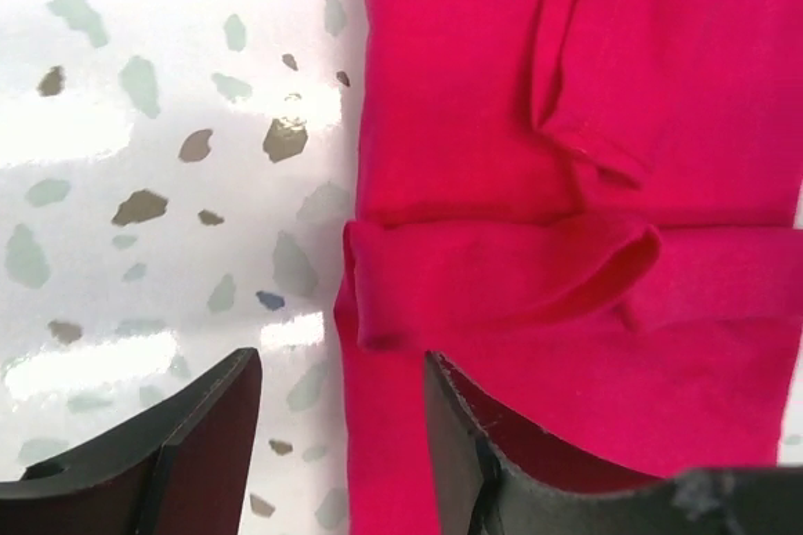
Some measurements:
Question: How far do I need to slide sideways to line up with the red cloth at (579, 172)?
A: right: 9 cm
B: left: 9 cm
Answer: A: right: 9 cm

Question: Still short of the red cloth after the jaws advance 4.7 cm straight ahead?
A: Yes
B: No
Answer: A: Yes

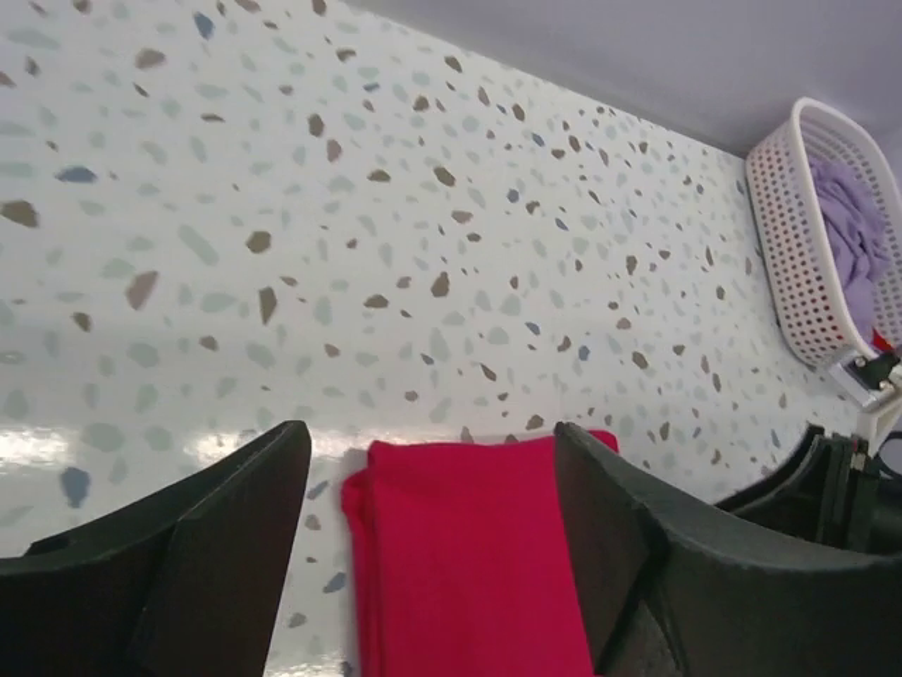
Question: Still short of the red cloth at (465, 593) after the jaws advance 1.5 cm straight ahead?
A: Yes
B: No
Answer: A: Yes

